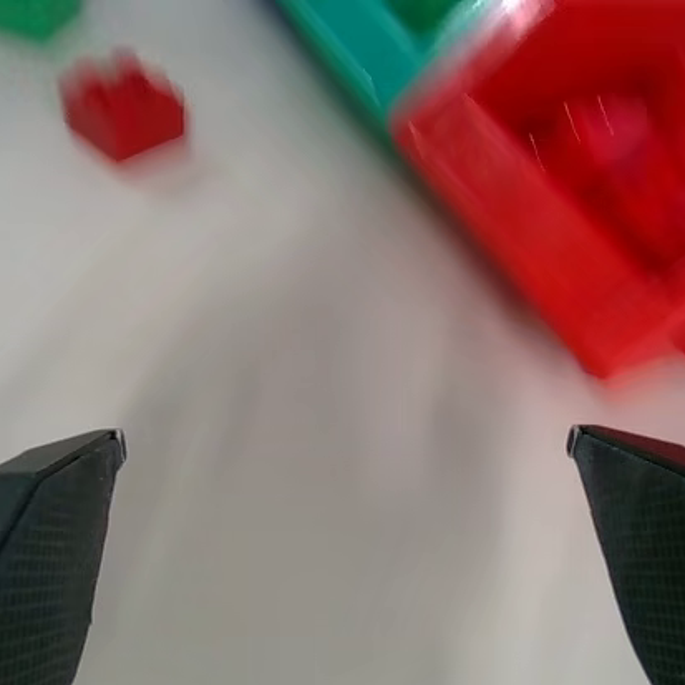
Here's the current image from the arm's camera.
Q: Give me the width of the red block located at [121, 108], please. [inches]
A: 1.5
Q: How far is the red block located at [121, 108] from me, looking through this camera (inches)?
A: 8.7
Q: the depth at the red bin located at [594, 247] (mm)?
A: 191
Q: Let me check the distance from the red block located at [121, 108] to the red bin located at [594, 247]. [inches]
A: 6.3
